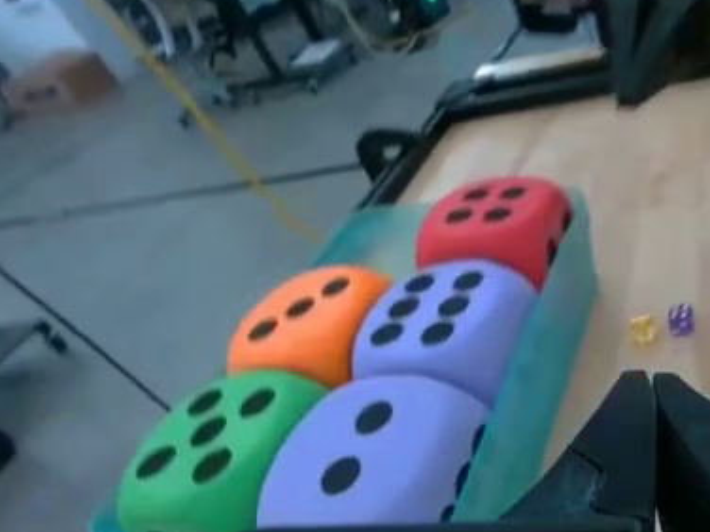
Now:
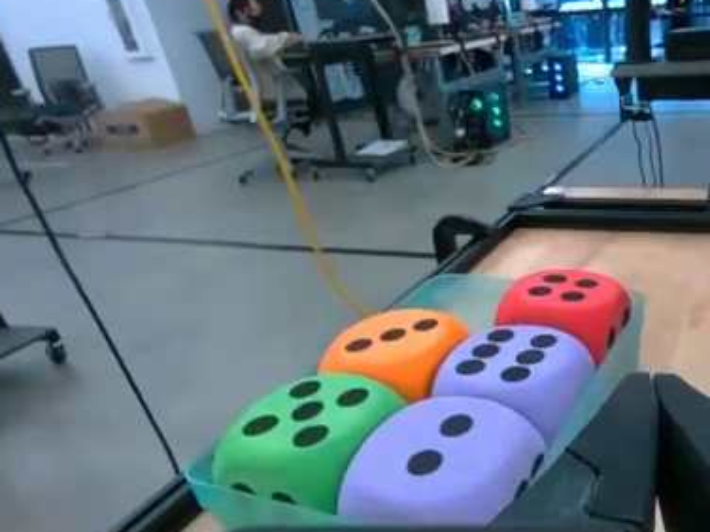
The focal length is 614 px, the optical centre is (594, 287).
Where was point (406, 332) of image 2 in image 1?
[315, 302]
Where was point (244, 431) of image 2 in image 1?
[139, 473]
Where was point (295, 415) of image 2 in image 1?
[194, 441]
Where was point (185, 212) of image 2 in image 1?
[136, 169]
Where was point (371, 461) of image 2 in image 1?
[281, 484]
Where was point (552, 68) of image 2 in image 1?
out of view
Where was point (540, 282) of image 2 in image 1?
[460, 203]
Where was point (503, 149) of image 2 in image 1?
[445, 26]
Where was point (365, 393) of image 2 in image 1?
[271, 394]
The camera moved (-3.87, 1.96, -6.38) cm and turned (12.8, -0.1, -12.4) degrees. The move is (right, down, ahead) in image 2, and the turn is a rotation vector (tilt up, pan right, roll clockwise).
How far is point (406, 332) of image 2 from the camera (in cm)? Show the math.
Match in image 1: (315, 302)
Lens distortion: small
Corrected for the turn = (315, 302) rotated by (-12.8, 0.1, 12.4) degrees = (299, 379)
Disparity in x = 299 - 406 = -107 px
Pixels from centre = 299 - 594 = -295 px
Depth = (focal length × move right - pixels from centre × move ahead) / disparity = (614 × (-3.87) - (-295) × (-6.38)) / (-107) = (-2376.18 - 1882.1) / (-107) = -4258.28 / (-107) = 39.8 cm
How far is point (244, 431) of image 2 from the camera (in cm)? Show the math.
Match in image 1: (139, 473)
Lens distortion: small
Corrected for the turn = (139, 473) rotated by (-12.8, 0.1, 12.4) degrees = (57, 519)
Disparity in x = 57 - 244 = -187 px
Pixels from centre = 57 - 594 = -537 px
Depth = (focal length × move right - pixels from centre × move ahead) / disparity = (614 × (-3.87) - (-537) × (-6.38)) / (-187) = (-2376.18 - 3426.06) / (-187) = -5802.24 / (-187) = 31.0 cm
